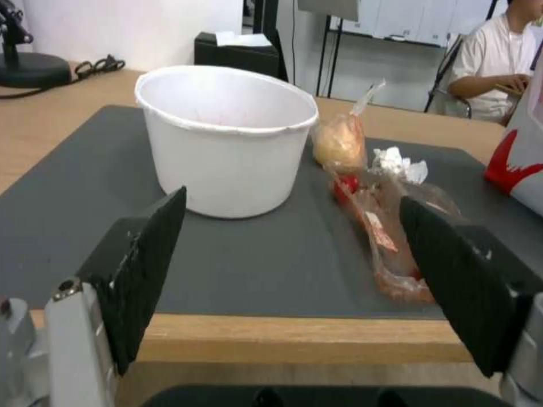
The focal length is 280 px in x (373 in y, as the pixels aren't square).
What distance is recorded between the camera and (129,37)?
74.2cm

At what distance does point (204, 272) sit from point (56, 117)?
39.8cm

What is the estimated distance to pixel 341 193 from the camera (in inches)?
14.80

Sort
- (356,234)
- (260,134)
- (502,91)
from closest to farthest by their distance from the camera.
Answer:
(260,134), (356,234), (502,91)

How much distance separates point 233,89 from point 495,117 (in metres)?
1.891

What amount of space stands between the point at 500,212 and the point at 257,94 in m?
0.412

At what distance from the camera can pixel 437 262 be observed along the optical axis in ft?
0.325

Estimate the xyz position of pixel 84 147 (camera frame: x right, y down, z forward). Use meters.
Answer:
(-0.272, -0.061, 0.396)

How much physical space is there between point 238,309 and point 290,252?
8.3cm

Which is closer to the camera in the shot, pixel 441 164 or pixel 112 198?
pixel 112 198

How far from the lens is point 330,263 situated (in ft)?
0.956

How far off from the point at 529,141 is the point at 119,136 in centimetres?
66.0

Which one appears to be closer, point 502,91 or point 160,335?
point 160,335

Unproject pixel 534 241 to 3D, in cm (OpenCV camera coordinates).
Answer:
(36.8, 4.0, 38.6)

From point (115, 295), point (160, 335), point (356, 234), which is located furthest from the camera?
point (356, 234)

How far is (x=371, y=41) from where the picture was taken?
2917 mm

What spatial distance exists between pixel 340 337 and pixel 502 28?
2.298m

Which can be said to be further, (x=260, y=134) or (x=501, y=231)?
(x=501, y=231)

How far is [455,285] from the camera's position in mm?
91

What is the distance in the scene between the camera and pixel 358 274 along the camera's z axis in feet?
0.936

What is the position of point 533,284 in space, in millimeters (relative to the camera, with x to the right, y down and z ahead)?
(70, 16, 74)

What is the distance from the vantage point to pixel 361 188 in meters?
0.402

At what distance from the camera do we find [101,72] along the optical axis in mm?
682
